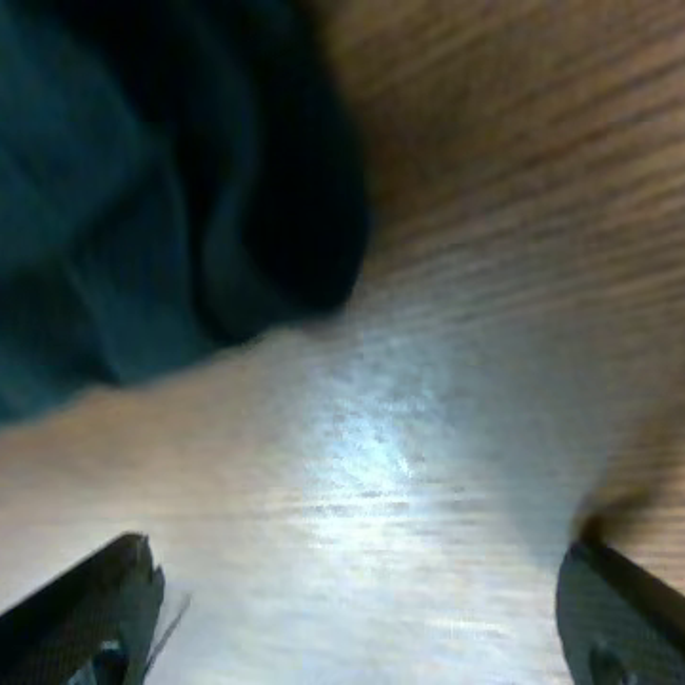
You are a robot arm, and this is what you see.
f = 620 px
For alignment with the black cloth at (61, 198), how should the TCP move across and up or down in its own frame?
Left by 0.046 m, up by 0.051 m

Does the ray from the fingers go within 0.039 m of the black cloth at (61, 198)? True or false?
False

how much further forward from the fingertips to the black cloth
0.024 m

